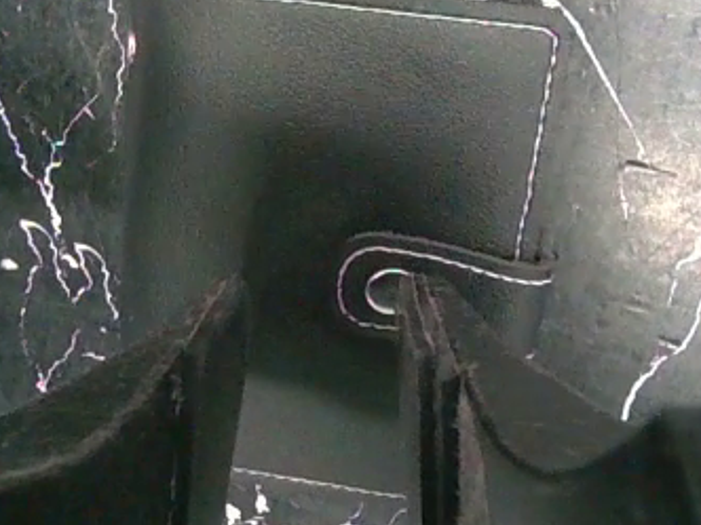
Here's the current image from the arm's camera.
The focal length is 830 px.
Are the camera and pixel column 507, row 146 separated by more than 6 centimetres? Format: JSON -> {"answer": true}
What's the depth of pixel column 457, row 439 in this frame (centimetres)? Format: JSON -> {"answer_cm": 8.9}
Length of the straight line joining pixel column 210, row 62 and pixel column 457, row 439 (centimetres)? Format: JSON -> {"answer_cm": 9.1}
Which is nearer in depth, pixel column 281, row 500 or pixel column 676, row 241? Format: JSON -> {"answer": "pixel column 676, row 241"}
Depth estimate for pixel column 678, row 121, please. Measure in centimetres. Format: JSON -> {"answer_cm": 14.5}
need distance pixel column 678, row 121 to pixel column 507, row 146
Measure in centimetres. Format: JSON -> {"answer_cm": 3.1}
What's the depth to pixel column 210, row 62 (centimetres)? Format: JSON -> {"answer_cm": 15.1}
